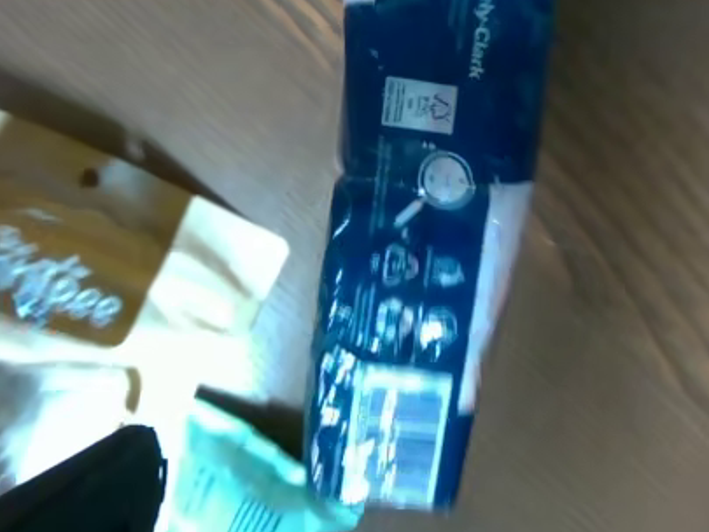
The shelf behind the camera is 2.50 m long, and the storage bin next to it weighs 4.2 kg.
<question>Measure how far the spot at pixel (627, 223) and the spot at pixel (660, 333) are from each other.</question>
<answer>about 5.6 cm</answer>
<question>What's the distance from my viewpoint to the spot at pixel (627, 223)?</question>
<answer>about 24.2 cm</answer>
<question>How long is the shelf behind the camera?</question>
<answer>The shelf behind the camera is 2.50 m long.</answer>
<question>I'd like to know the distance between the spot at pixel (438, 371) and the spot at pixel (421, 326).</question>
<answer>about 1.6 cm</answer>
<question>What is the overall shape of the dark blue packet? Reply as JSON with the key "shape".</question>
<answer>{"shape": "rectangular"}</answer>
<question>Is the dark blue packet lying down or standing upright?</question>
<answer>The dark blue packet is lying down on the surface.</answer>
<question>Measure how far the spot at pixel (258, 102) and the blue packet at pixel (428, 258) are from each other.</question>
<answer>about 10.5 cm</answer>
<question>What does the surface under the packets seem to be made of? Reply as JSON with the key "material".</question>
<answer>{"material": "wood"}</answer>
